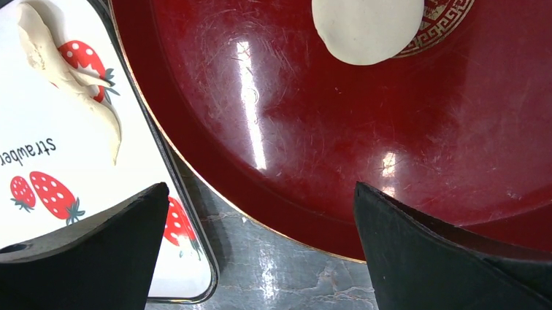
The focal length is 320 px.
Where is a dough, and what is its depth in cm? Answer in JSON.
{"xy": [366, 7], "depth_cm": 15.3}
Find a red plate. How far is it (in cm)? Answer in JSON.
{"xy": [441, 124], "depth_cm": 16.8}
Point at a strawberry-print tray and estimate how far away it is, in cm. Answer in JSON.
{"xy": [35, 182], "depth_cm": 29.8}
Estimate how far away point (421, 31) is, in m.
0.154
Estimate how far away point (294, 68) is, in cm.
18.1
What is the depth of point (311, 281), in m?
0.241
